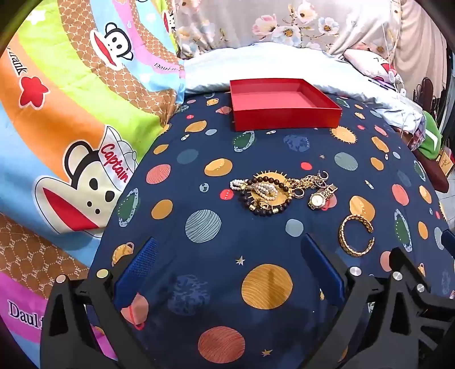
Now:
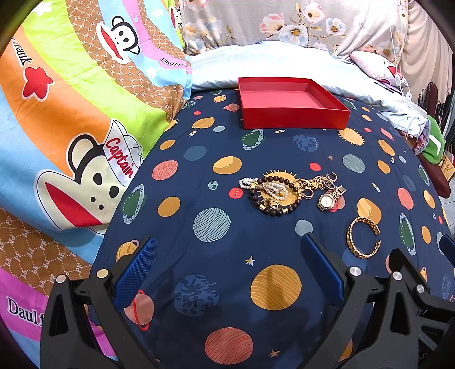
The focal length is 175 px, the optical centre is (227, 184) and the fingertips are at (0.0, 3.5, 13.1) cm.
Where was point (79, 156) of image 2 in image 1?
[75, 162]
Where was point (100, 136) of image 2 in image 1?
[95, 142]
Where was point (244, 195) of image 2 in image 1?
[235, 196]
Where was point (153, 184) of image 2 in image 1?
[147, 188]
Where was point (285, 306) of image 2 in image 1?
[276, 305]
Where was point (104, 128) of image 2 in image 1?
[99, 134]
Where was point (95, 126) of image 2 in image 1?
[90, 133]
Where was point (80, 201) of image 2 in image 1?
[77, 206]
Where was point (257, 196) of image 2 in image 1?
[247, 197]
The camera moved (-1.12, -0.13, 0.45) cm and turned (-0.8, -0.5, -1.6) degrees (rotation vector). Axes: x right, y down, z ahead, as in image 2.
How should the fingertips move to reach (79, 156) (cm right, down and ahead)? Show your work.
In image 1: (75, 162)
Lens distortion: too large to triangulate
Depth by eye ≈ 20.0 cm
Right of the camera ≈ -23.4 cm
Down from the camera ≈ -4.4 cm
Offset = (right, down, depth) − fingertips = (-23.4, -4.4, 20.0) − (0.0, 3.5, 13.1) = (-23.4, -7.9, 6.9) cm
Would the fingertips close on that exact spot? no
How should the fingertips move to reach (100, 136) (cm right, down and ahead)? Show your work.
In image 1: (95, 142)
Lens distortion: too large to triangulate
Depth by eye ≈ 22.6 cm
Right of the camera ≈ -21.2 cm
Down from the camera ≈ -8.1 cm
Offset = (right, down, depth) − fingertips = (-21.2, -8.1, 22.6) − (0.0, 3.5, 13.1) = (-21.2, -11.6, 9.5) cm
Would the fingertips close on that exact spot? no
